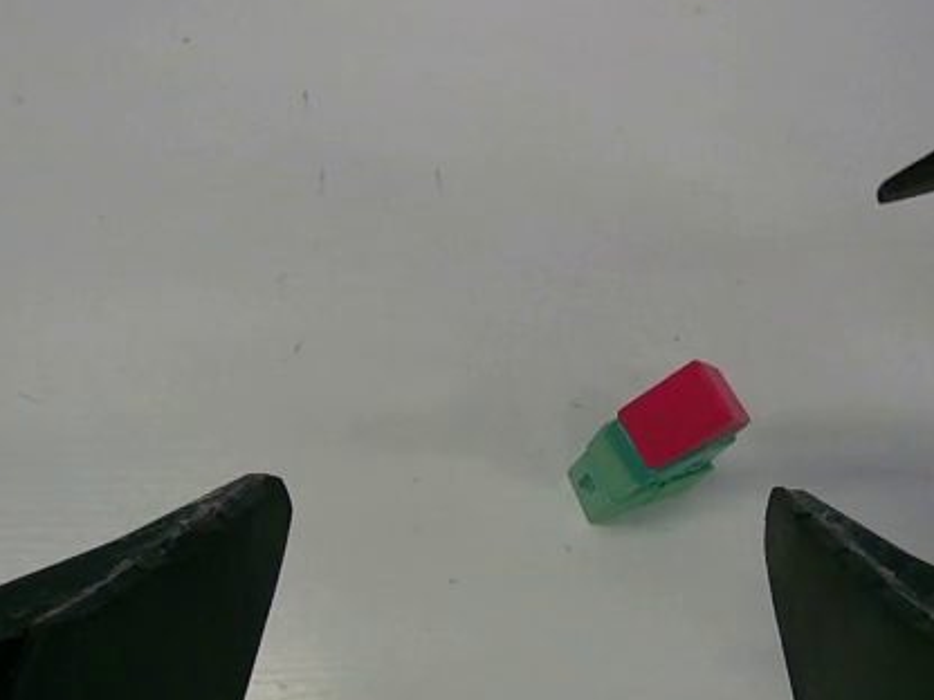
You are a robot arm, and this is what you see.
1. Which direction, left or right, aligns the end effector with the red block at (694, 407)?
Confirmed: right.
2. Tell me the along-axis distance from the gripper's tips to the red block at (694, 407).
14.8 cm.
